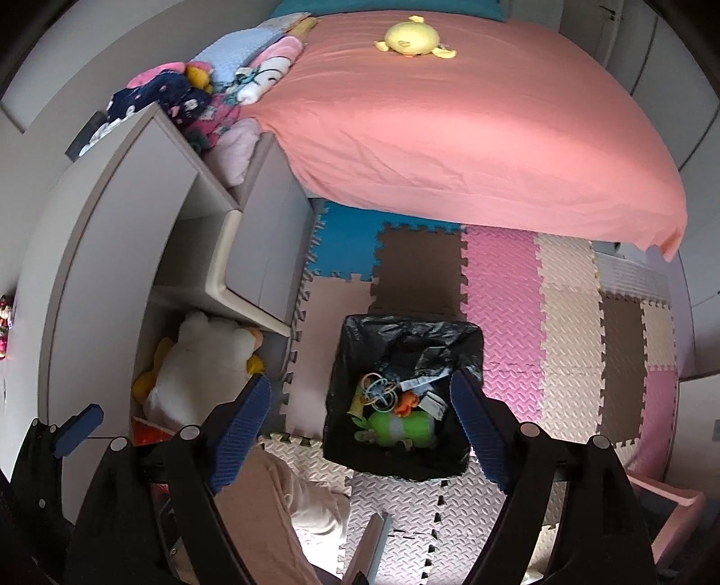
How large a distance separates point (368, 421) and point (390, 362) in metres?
0.174

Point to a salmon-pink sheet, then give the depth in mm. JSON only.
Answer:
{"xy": [473, 134], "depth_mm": 546}

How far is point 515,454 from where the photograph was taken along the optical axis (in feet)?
0.210

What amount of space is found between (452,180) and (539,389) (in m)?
0.679

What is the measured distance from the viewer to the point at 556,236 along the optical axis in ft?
2.724

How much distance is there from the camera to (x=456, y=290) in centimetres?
83.8

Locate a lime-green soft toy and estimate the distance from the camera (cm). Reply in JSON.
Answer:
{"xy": [400, 427], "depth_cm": 66.7}

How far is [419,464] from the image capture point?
0.555m

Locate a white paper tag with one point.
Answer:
(418, 383)

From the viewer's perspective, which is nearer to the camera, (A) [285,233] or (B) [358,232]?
(A) [285,233]

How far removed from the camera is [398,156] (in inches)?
25.66

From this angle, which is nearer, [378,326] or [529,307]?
[378,326]

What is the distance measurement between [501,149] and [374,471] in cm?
82.3

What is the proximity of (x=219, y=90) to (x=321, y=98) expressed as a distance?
1.030ft

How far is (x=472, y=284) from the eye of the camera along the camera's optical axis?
2.734 feet

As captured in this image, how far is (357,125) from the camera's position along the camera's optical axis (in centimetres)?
58.8

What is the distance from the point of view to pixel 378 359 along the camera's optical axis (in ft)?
2.343

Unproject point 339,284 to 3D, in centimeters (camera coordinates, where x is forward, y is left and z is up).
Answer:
(91.2, 6.6, 6.4)

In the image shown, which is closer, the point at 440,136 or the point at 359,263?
the point at 440,136

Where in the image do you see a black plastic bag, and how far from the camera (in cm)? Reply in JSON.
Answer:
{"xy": [341, 432], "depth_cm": 63.2}

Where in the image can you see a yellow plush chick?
[414, 40]

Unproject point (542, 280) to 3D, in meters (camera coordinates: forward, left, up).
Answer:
(0.794, -0.625, 0.079)
